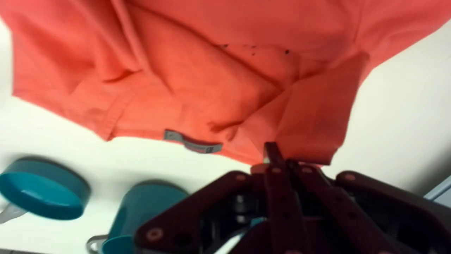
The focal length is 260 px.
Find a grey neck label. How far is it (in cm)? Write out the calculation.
Location: (192, 142)
Edges: (163, 135), (219, 151)
Size in pixels = √((219 − 163)² + (151 − 135)²) = 58 px
Physical size ≈ 6.5 cm
Depth = focal length × physical size / size in pixels = 260 × 6.5 / 58 = 29.1 cm
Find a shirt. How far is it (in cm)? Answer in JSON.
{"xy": [197, 71], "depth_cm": 21.7}
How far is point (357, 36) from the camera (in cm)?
19.4
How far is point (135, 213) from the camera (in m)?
0.319
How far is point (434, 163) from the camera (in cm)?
29.8
